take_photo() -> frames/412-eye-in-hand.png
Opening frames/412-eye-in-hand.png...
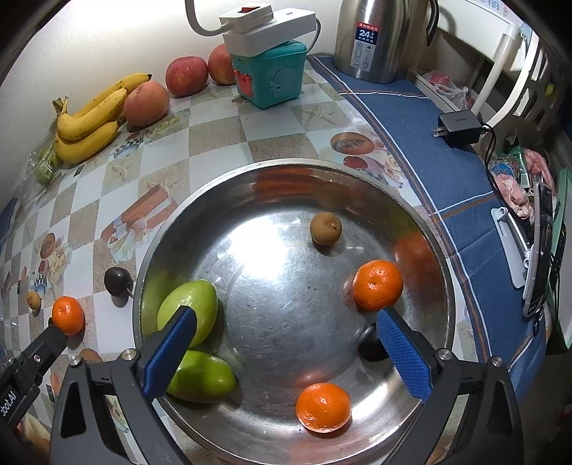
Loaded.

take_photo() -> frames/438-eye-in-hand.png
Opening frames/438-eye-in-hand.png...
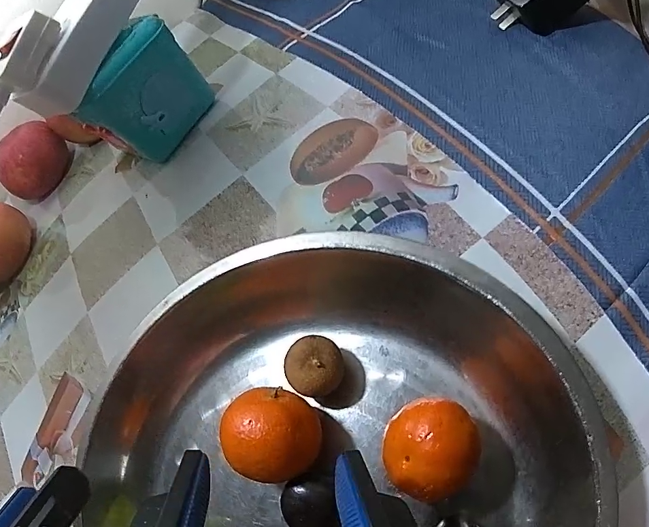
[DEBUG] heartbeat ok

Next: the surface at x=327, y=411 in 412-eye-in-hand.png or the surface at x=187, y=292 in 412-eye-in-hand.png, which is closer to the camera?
The surface at x=327, y=411 in 412-eye-in-hand.png
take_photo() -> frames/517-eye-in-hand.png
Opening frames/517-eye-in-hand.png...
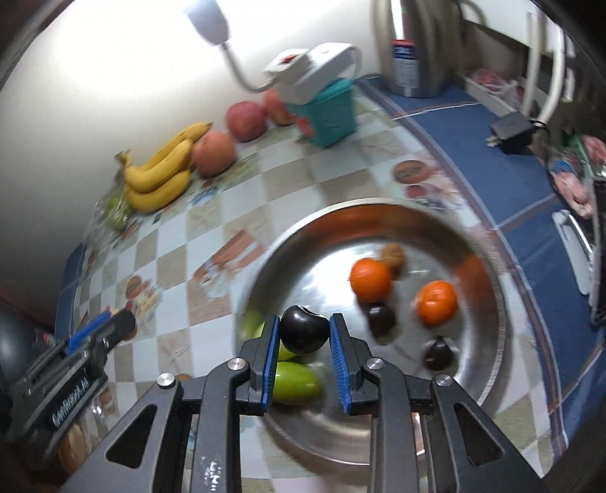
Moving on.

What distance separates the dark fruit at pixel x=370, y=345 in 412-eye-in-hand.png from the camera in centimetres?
~12.9 cm
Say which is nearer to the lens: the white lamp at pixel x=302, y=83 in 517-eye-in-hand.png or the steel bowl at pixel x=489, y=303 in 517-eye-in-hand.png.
The steel bowl
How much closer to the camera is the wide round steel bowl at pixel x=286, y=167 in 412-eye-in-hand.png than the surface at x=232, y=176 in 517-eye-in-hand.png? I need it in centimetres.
16.2 cm
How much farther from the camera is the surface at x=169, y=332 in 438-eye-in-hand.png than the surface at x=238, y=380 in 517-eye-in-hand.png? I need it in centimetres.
10.8 cm
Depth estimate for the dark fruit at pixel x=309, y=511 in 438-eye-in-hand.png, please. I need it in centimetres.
~13.4 cm
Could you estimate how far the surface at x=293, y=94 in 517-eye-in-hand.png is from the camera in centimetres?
~21.2 cm
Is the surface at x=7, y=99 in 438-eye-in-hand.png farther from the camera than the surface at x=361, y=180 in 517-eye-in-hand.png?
No
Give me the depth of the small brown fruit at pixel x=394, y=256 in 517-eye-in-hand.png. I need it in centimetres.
~18.7 cm
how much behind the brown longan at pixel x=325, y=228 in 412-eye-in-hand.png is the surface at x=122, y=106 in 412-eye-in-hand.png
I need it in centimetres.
~6.0 cm
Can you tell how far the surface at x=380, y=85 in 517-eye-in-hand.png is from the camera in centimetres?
~33.9 cm
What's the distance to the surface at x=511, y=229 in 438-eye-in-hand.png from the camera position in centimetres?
~17.6 cm
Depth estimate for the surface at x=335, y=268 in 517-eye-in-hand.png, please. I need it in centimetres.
~22.2 cm
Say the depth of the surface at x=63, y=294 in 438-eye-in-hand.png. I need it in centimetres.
~25.6 cm
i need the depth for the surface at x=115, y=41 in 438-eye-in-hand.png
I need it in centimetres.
~20.9 cm
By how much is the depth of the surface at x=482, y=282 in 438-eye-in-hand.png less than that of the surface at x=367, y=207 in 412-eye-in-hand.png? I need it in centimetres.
3.1 cm
